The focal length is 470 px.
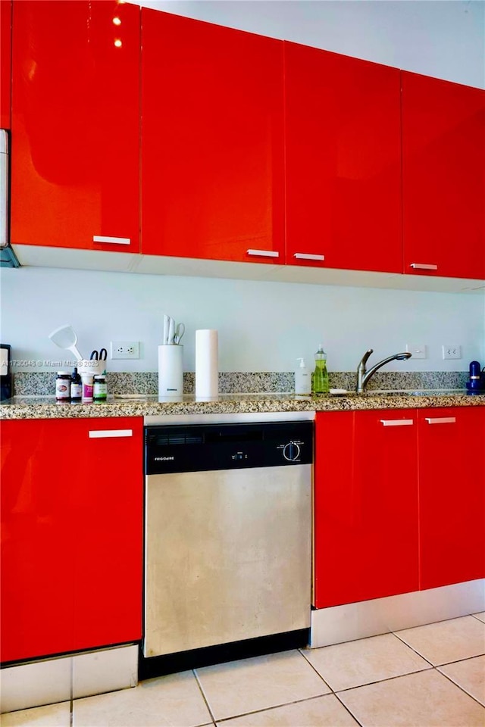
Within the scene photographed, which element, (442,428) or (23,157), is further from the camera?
(442,428)

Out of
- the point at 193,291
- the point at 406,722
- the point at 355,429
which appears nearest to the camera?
the point at 406,722

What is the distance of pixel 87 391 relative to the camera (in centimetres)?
175

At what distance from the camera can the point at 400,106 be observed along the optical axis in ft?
6.89

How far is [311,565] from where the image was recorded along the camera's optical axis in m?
1.69

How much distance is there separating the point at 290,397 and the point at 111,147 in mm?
1163

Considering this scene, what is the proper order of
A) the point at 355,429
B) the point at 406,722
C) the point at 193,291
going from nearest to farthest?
the point at 406,722, the point at 355,429, the point at 193,291

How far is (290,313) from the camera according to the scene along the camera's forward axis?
229 centimetres

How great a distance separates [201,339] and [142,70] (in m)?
1.02

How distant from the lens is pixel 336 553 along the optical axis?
1710mm

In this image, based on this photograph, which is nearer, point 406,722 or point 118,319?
point 406,722

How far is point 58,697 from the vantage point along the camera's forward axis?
1421mm

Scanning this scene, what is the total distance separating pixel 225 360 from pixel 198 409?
0.66m

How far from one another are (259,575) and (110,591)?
19.5 inches

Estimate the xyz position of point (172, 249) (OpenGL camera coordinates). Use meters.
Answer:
(-0.26, 0.43, -1.75)

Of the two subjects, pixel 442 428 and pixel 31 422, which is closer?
pixel 31 422

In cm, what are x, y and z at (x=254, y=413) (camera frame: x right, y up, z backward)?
(4, -17, -161)

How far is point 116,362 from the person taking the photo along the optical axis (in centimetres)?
200

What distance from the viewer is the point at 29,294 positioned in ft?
6.22

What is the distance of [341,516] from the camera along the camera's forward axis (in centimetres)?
172

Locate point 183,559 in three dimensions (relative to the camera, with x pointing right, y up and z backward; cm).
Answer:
(-19, -64, -152)

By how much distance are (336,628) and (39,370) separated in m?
1.51

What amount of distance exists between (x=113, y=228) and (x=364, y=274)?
1.12 m
